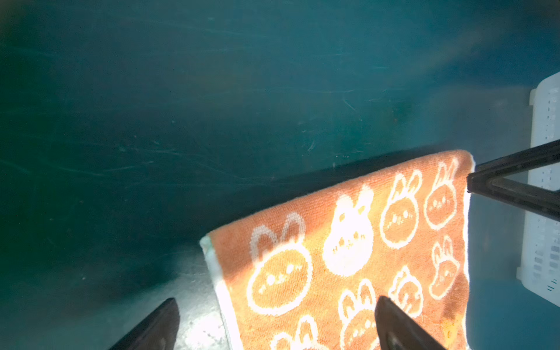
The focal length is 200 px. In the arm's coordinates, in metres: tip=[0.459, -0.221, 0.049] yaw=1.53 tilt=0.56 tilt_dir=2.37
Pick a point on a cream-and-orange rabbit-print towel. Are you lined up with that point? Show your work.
Cream-and-orange rabbit-print towel: pixel (304, 264)
Where the gripper would land: (257, 267)
Error right in the image ≈ 0.033 m
Error up in the image ≈ -0.005 m
Image right, in the arm's axes = (cos(yaw), sin(yaw)) = (cos(1.53), sin(1.53)) = (0.041, 0.999)
Image up, in the arm's axes = (-sin(yaw), cos(yaw)) = (-0.999, 0.041)
Move = error right × image right + error up × image up = 0.033 × (0.041, 0.999) + (-0.005) × (-0.999, 0.041) = (0.006, 0.033) m
Target = tip + move = (0.459, -0.221) + (0.006, 0.033) = (0.465, -0.188) m
Distance to move = √(0.006² + 0.033²) = 0.034 m
Lined up (within 0.02 m)? 0.034 ≥ 0.02, so no
